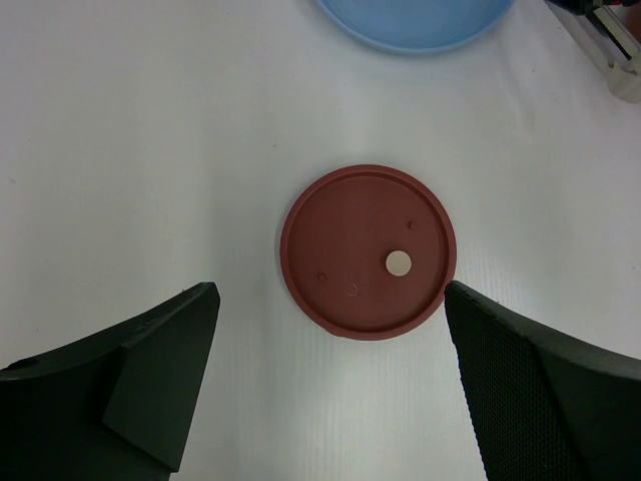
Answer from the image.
<question>In the left-right direction, how far is the blue plate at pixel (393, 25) from the fingers? A rough figure will do.</question>
<answer>Just about 6 centimeters to the right.</answer>
<question>Along the gripper's pointing direction, how far is the fingertip plane from the blue plate? A rough figure will do.</question>
<answer>29 centimeters.</answer>
<question>Looking at the gripper, is the red lid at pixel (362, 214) off to its left or its right?</question>
<answer>From what I can see, right.</answer>
<question>How far ahead of the fingertips, along the gripper's axis, is the red lid? A rough figure will do.</question>
<answer>Something like 15 centimeters.</answer>
